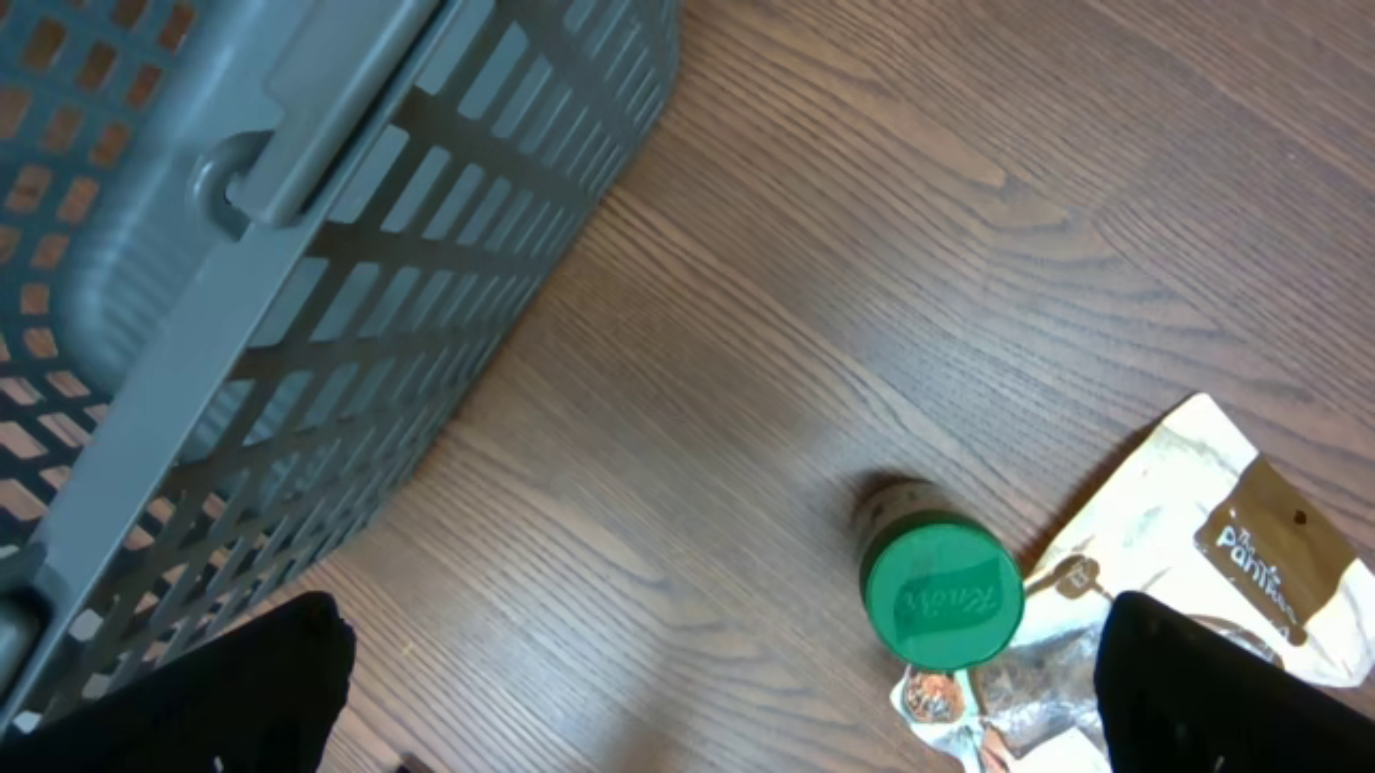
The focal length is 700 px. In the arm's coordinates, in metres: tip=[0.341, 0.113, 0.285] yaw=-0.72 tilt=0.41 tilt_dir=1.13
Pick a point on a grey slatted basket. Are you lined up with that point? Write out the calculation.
Grey slatted basket: pixel (308, 174)
Going straight down, the gripper lands at: (750, 416)
Gap right in the picture ≈ -0.079 m
Gap up in the picture ≈ 0.072 m
Picture right, in the arm's axes = (cos(yaw), sin(yaw)) = (cos(-0.72), sin(-0.72)) = (0.752, -0.659)
Picture up, in the arm's axes = (-sin(yaw), cos(yaw)) = (0.659, 0.752)
Move = gap right × picture right + gap up × picture up = -0.079 × (0.752, -0.659) + 0.072 × (0.659, 0.752) = (-0.012, 0.106) m
Target = tip + move = (0.341, 0.113) + (-0.012, 0.106) = (0.329, 0.219) m
Distance to move = √((-0.012)² + 0.106²) = 0.107 m
Lined up (within 0.02 m)? 0.107 ≥ 0.02, so no
